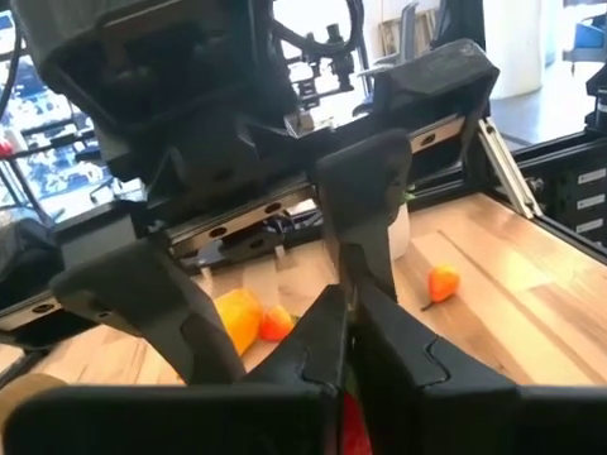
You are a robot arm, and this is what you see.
the surface at (362, 147) z-depth	11cm
estimated depth of the surface at (388, 415)	7cm
the surface at (219, 214) depth (from camera)	13cm
Euclidean the surface at (447, 118)–the surface at (388, 415)	10cm
direct distance the surface at (362, 147)–the surface at (476, 350)	28cm
farther one between the surface at (476, 350) and the surface at (66, 151)	The surface at (66, 151)
